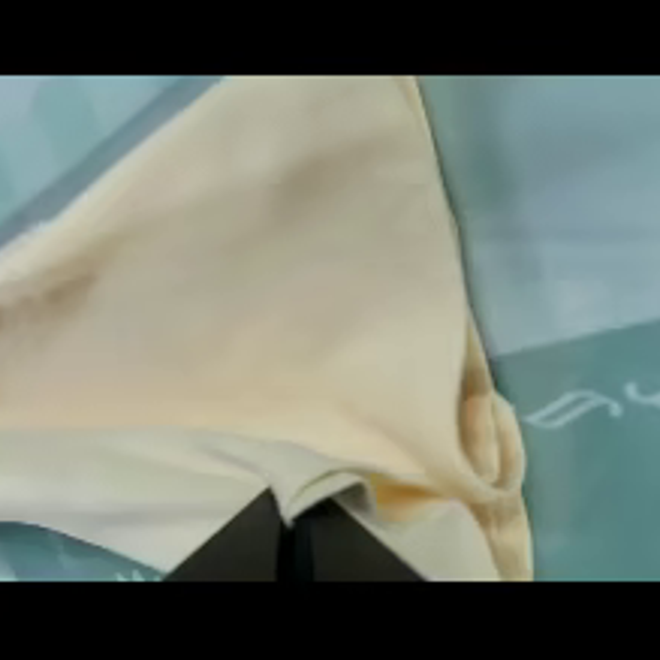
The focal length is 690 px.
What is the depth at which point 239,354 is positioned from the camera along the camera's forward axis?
251mm

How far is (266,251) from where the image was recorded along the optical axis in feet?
0.779

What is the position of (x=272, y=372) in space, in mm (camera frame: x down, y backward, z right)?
(15, -248, -21)

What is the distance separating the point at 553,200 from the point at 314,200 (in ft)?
0.238

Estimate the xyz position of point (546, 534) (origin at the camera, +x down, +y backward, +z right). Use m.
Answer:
(0.067, -0.228, 0.071)

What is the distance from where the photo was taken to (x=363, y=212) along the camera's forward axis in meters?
0.223

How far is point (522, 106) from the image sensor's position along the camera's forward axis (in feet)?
0.637

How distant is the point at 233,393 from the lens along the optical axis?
0.841 ft

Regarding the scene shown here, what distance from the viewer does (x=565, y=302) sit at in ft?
0.666

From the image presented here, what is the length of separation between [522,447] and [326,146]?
0.114 metres

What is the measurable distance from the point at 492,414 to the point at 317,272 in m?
0.073

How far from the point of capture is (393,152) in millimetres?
214

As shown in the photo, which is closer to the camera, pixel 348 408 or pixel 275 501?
pixel 275 501

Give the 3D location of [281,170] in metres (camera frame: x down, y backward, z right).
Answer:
(-0.052, -0.227, -0.016)

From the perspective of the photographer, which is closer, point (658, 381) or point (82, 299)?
point (658, 381)

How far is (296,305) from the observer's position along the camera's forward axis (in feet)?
0.782

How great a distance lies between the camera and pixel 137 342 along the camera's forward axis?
268 mm

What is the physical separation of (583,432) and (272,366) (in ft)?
0.342

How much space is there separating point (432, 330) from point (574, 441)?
5.4cm

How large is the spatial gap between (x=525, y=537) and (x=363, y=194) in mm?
124

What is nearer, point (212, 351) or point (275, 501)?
point (275, 501)
